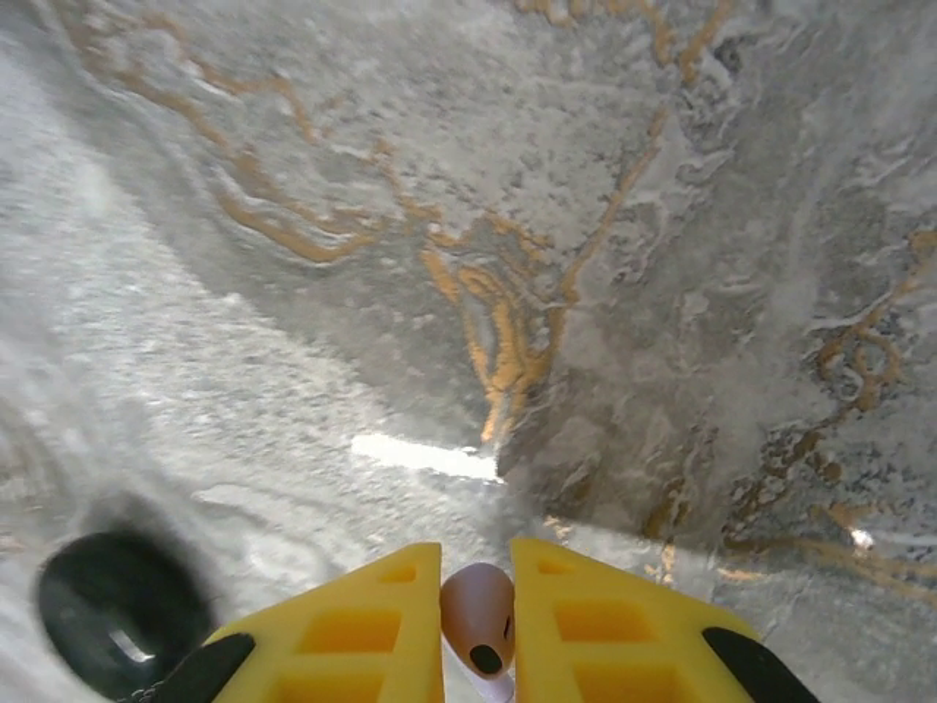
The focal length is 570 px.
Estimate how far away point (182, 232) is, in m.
0.114
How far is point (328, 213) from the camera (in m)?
0.100
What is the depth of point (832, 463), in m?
0.082
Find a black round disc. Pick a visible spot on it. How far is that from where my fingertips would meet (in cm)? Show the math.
Where the fingertips would meet: pixel (476, 568), depth ≈ 9.3 cm
Black round disc: pixel (122, 611), depth ≈ 14.0 cm
Ahead = object depth − fingertip depth = 14.0 − 9.3 = 4.7 cm
Right of the fingertips ≈ -8.7 cm
Down from the fingertips ≈ 2.9 cm
Straight-line distance = √(ahead² + right² + down²) = √(4.7² + (-8.7)² + 2.9²) = 10.3 cm
